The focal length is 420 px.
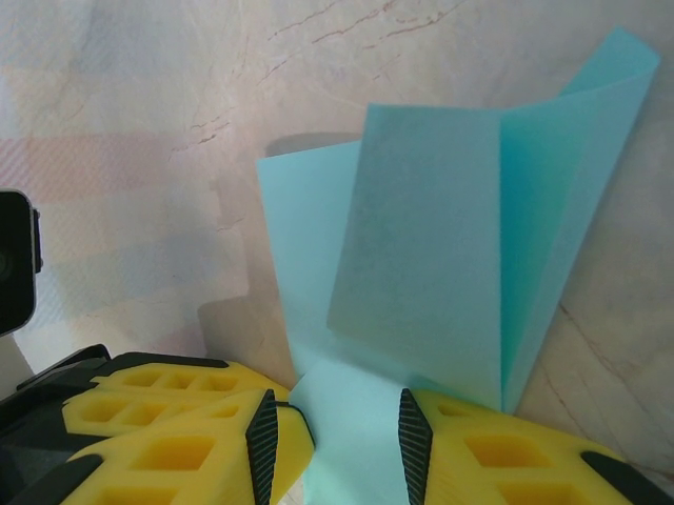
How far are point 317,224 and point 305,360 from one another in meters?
0.040

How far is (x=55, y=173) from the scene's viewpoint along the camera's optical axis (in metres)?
0.232

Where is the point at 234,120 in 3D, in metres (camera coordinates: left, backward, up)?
(0.026, -0.111, 0.036)

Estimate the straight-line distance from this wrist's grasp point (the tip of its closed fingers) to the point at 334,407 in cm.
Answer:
1.8

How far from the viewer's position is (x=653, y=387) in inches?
2.38

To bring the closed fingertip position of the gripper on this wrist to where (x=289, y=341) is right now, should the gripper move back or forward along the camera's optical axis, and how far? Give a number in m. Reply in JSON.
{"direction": "forward", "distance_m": 0.025}

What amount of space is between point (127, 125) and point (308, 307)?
0.346 feet

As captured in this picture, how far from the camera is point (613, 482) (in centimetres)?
5.5

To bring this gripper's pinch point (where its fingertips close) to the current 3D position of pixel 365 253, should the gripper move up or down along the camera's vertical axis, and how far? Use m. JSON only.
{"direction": "up", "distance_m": 0.035}

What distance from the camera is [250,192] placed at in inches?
4.50

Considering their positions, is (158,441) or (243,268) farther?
(243,268)

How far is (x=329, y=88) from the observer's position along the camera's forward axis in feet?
0.286

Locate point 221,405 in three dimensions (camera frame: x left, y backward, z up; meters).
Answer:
(0.022, -0.081, -0.030)

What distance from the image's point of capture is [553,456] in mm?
61

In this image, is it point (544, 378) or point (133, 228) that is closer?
point (544, 378)

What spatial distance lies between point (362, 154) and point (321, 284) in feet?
0.113

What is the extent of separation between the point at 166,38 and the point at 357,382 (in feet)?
0.373

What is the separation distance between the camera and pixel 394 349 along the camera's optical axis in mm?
89

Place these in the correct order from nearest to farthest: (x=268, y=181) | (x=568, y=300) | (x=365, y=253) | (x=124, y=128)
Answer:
(x=568, y=300) < (x=365, y=253) < (x=268, y=181) < (x=124, y=128)

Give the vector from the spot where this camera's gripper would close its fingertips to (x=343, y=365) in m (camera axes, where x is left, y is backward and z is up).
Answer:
(-0.001, -0.010, 0.007)

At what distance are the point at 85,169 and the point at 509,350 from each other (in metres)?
0.204

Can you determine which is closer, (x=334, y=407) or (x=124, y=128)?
(x=334, y=407)

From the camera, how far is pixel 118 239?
0.192m

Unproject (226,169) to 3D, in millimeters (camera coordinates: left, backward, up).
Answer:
(30, -119, 24)

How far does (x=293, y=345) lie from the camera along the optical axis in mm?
117

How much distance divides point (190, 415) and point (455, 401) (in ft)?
0.166

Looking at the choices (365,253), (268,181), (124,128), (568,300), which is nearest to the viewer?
(568,300)
